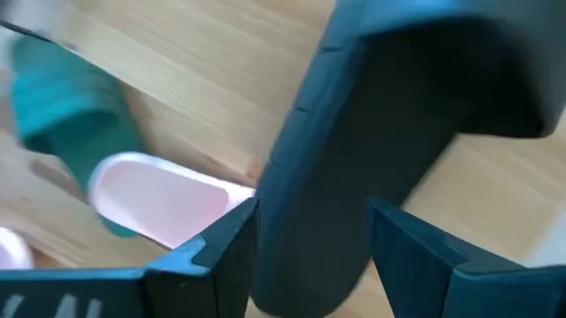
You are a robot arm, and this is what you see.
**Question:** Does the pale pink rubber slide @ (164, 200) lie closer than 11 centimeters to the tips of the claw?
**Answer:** no

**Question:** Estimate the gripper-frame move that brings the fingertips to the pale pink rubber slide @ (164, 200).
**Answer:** 14.2 centimeters left, 9.0 centimeters down, 17.1 centimeters forward

